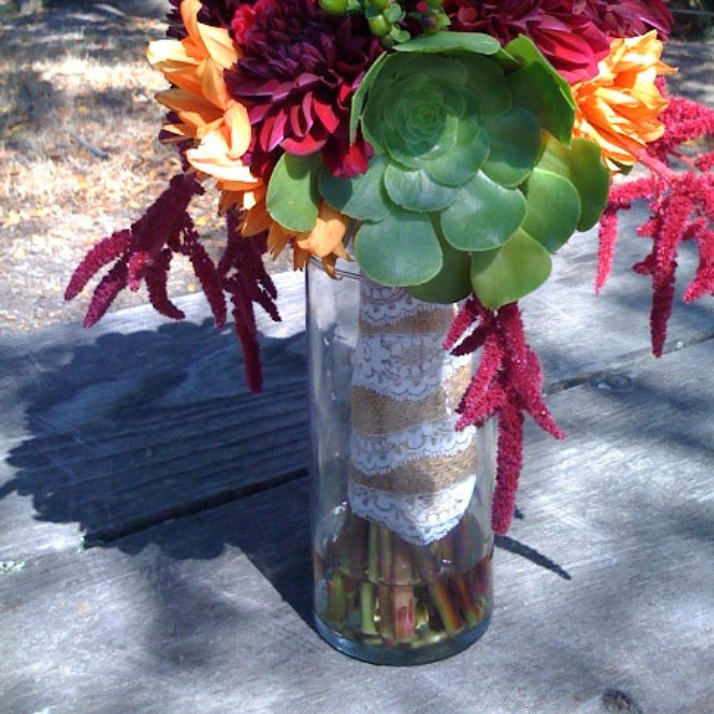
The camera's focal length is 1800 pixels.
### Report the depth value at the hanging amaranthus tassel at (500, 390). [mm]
About 826 millimetres.

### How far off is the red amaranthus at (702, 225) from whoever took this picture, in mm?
About 849 millimetres.

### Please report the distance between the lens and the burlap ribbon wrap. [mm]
About 887 millimetres.

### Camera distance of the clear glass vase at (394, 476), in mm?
About 886 millimetres.

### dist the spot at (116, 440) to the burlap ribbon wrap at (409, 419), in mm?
About 251 millimetres.

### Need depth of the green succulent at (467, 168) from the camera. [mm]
About 795 millimetres.

